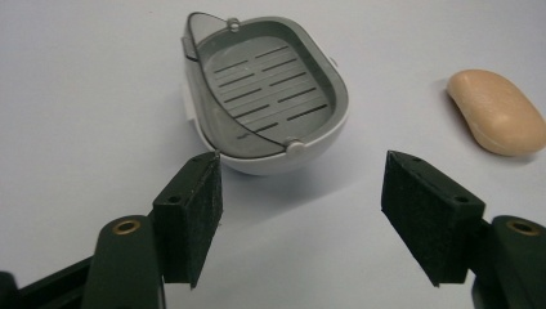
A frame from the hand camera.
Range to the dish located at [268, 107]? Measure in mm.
Roughly 175mm.
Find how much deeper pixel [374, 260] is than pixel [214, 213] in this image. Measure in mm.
Roughly 61mm.
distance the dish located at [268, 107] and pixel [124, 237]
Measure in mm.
Roughly 126mm.
